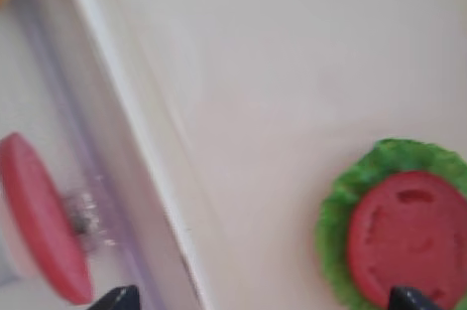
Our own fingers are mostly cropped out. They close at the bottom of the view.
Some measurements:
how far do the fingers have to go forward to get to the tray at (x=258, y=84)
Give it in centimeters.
19.4 cm
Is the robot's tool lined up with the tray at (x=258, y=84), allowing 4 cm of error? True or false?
True
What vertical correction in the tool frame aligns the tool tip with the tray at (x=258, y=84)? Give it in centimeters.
2.4 cm up
